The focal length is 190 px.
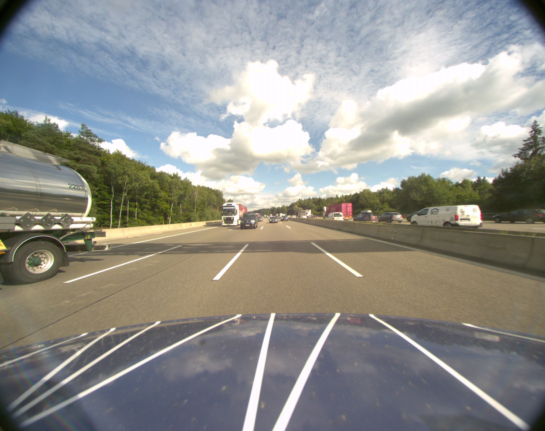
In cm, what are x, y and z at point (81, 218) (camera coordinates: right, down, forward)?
(-625, 1, 622)

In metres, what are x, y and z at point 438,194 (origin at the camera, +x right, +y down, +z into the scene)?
(38.01, -5.21, 44.12)

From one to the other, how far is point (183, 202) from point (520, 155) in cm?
8933

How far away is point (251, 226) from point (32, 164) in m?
18.2

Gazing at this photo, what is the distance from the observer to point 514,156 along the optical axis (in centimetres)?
3600

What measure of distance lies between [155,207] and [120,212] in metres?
14.2

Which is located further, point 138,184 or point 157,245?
point 138,184

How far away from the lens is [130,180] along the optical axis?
44.0 meters

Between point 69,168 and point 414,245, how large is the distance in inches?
539

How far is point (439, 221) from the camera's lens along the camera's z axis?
14.7 meters

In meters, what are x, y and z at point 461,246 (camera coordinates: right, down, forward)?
(6.48, 0.99, 6.58)

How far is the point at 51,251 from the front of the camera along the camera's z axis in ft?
16.9

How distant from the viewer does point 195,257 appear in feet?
26.6

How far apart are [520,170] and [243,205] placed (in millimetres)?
42049

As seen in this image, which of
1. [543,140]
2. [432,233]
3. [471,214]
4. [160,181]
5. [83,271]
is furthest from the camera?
[160,181]

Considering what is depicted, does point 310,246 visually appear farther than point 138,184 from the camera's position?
No

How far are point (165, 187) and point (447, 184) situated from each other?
82.4 metres

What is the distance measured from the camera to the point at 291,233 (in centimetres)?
1766

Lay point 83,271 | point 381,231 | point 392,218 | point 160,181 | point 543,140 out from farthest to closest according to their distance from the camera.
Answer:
point 160,181
point 543,140
point 392,218
point 381,231
point 83,271

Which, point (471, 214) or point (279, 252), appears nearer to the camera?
point (279, 252)

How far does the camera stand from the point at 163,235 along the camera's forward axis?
60.8 ft

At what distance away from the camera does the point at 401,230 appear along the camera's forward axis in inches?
384

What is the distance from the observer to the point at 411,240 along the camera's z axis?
29.4 ft
